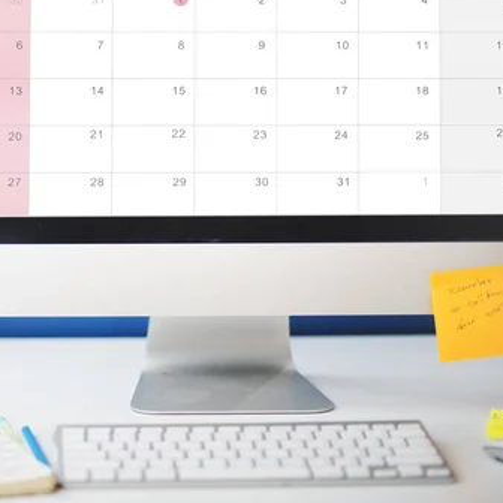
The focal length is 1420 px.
Input: How far away does the monitor stand sit from the point where this was shot?
Output: 47.5 inches or so.
Input: Report the point-to-point distance between the white keyboard @ (x=250, y=454) and pixel (x=392, y=122).
Output: Best guess: 12.2 inches.
Input: How far is the yellow sticky note @ (x=479, y=312) located from the monitor stand @ (x=222, y=369)?
Output: About 8.7 inches, straight-line.
Input: How far away from the viewer does the white keyboard sit?
Output: About 39.5 inches.
Input: Is the gap between the camera and the computer monitor smaller than 20 inches? (Y/N)
Output: N.
Input: From where this photo was taken, how far away is pixel (x=84, y=138)?
Output: Close to 45.2 inches.
Input: What's the z-distance of the yellow sticky note @ (x=479, y=312) from the camera?
Output: Maybe 45.2 inches.
